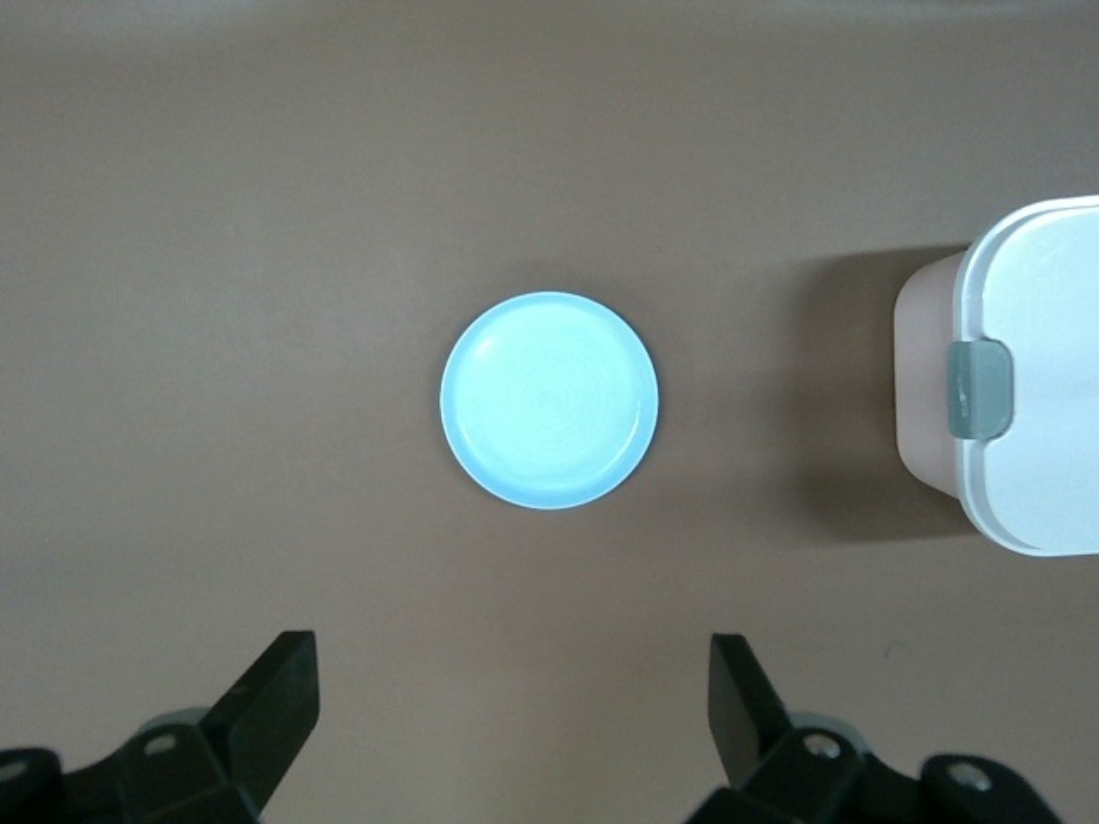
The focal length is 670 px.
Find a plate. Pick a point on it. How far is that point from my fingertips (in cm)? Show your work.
Where the fingertips would meet: at (513, 670), depth ≈ 16.4 cm
Plate: at (546, 399), depth ≈ 58.4 cm
Ahead = object depth - fingertip depth = 58.4 - 16.4 = 42.0 cm
Right of the fingertips ≈ 0.3 cm
Down from the fingertips ≈ -8.0 cm
Straight-line distance = √(ahead² + right² + down²) = √(42.0² + 0.3² + (-8.0)²) = 42.8 cm
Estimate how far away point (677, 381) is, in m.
0.588
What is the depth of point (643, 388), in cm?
57.6
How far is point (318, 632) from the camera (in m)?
0.609
